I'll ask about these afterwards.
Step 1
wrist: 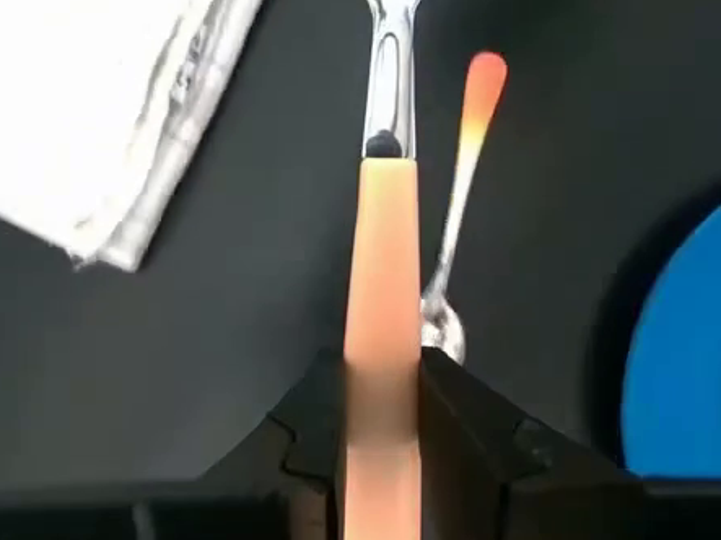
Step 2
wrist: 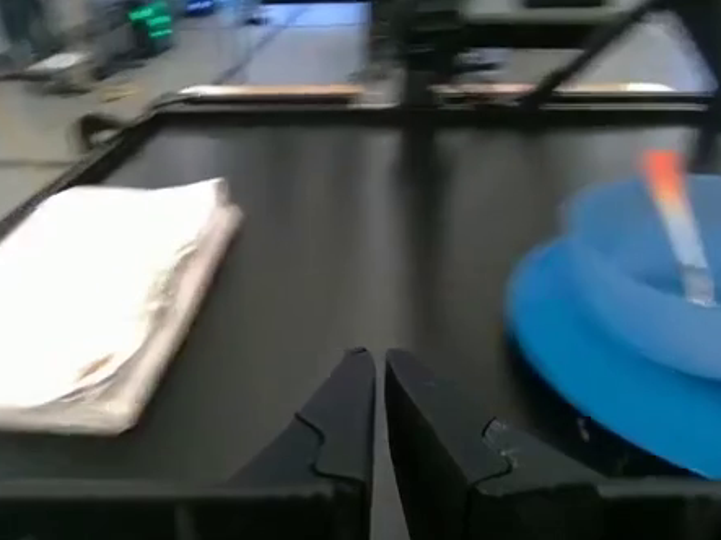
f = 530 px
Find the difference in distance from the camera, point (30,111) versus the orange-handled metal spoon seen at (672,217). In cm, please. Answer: ~306.5 cm
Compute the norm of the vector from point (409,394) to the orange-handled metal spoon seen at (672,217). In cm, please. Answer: ~36.0 cm
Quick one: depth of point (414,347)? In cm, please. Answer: ~35.1 cm
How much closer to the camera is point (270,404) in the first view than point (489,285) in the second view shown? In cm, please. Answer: 15.0 cm
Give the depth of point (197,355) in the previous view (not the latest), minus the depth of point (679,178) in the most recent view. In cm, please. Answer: -12.6 cm
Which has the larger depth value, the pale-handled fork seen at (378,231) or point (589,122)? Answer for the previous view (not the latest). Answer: point (589,122)
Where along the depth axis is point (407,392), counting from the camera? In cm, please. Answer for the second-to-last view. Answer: ~9.5 cm
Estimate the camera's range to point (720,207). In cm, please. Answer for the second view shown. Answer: ~37.4 cm
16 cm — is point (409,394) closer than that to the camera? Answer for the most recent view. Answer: yep
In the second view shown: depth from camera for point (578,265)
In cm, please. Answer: ~32.6 cm
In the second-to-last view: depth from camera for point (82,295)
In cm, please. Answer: ~25.0 cm
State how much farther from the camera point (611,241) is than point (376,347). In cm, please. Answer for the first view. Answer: ~17.0 cm
